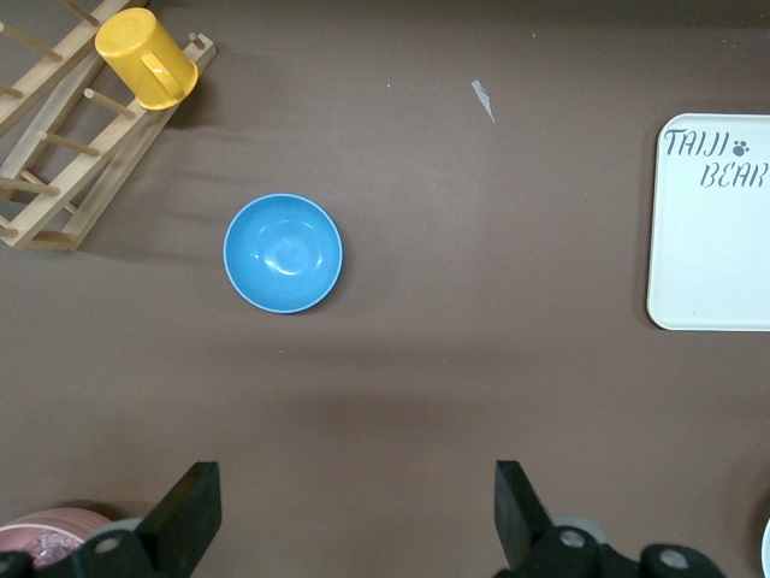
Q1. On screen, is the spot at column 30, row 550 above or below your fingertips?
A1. below

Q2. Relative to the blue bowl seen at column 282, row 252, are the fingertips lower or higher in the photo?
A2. lower

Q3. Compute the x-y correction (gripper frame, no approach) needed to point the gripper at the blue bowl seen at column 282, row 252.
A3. left: 12.0 centimeters; up: 7.8 centimeters

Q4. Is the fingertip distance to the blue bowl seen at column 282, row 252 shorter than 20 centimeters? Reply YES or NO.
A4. NO

